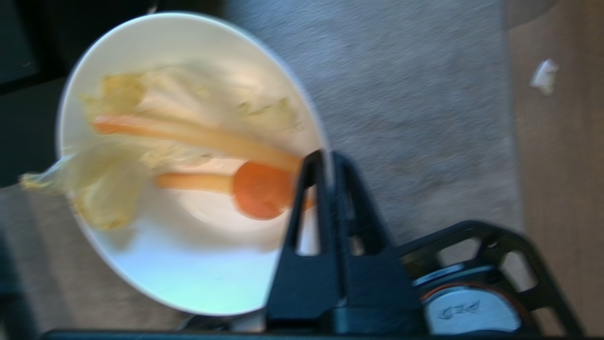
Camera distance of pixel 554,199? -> The camera sees pixel 554,199 at a depth of 26.6 inches.
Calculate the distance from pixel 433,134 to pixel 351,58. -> From pixel 433,134 to pixel 351,58 it is 10.3 inches.
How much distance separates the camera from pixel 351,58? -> The depth of pixel 351,58 is 28.0 inches.
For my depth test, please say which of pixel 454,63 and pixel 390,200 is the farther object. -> As for pixel 454,63 and pixel 390,200, the farther away is pixel 390,200.
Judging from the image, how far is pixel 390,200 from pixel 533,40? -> Measured in 3D, the distance from pixel 390,200 to pixel 533,40 is 18.1 inches.
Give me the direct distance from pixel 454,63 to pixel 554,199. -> The estimated distance from pixel 554,199 to pixel 454,63 is 15.1 inches.
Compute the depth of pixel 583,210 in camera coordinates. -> The scene depth at pixel 583,210 is 26.3 inches.
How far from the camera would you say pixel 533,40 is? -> Seen from the camera, pixel 533,40 lies at a depth of 24.4 inches.
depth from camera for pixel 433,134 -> Seen from the camera, pixel 433,134 lies at a depth of 28.0 inches.
